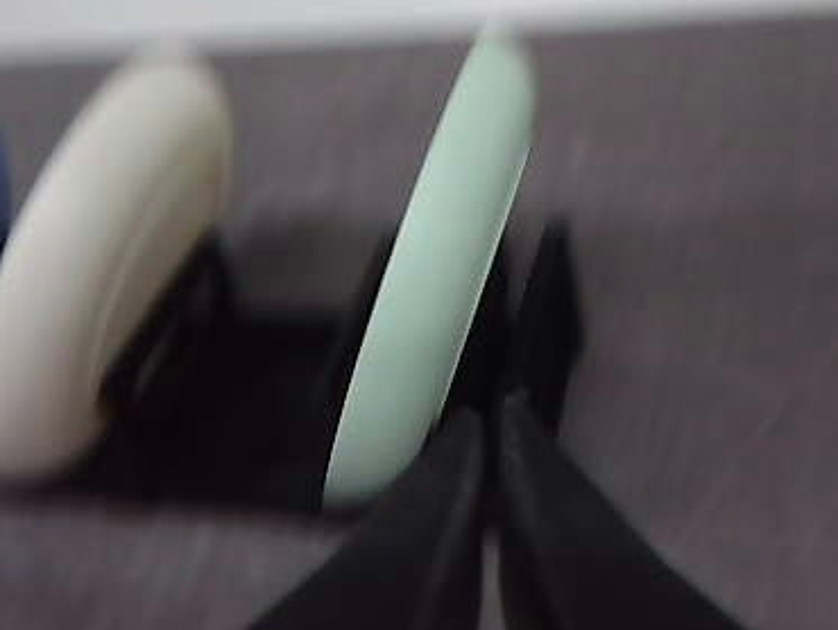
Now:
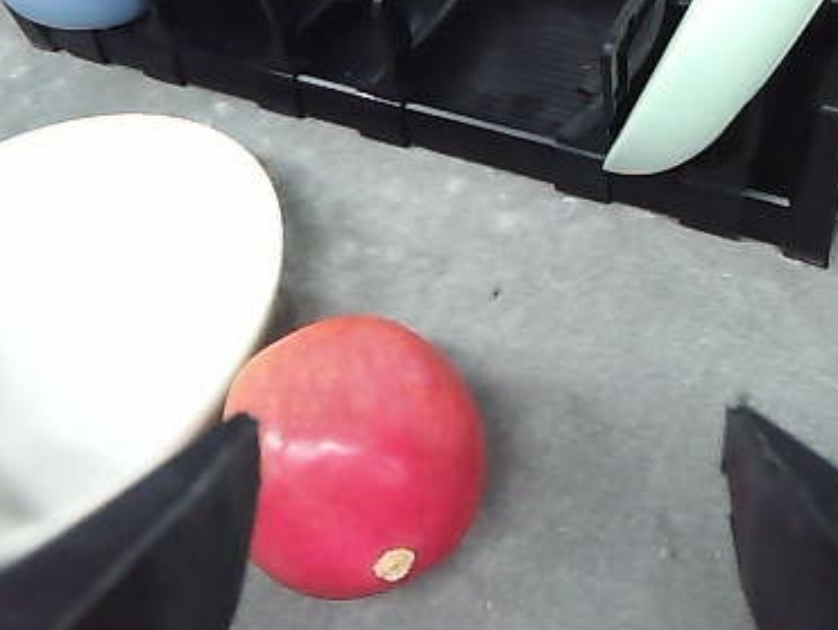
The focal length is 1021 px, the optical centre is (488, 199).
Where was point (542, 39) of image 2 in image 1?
[276, 392]
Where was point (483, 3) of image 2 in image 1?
[219, 368]
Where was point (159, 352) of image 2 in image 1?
out of view
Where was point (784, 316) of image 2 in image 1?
hidden
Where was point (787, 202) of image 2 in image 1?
hidden
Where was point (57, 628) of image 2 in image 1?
on the gripper
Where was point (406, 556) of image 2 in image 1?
out of view
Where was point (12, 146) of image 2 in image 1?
out of view
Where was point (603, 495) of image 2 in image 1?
out of view
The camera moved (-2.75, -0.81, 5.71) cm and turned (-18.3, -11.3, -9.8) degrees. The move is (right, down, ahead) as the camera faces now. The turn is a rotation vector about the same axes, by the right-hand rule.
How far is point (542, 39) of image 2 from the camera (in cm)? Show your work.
Same point in image 1: (276, 392)
Lens distortion: small
Without the rotation = (276, 392) rotated by (18.3, 11.3, 9.8) degrees = (480, 42)
Shift in x = 480 - 542 = -62 px
Pixels from centre = 480 - 488 = -8 px
Depth = (focal length × move right - pixels from centre × move ahead) / shift = (1021 × (-2.75) - (-8) × 5.71) / (-62) = (-2807.75 - (-45.68)) / (-62) = -2762.07 / (-62) = 44.5 cm
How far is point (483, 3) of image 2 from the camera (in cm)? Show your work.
Same point in image 1: (219, 368)
Lens distortion: small
Without the rotation = (219, 368) rotated by (18.3, 11.3, 9.8) degrees = (430, 9)
Shift in x = 430 - 483 = -53 px
Pixels from centre = 430 - 488 = -58 px
Depth = (focal length × move right - pixels from centre × move ahead) / shift = (1021 × (-2.75) - (-58) × 5.71) / (-53) = (-2807.75 - (-331.18)) / (-53) = -2476.57 / (-53) = 46.7 cm
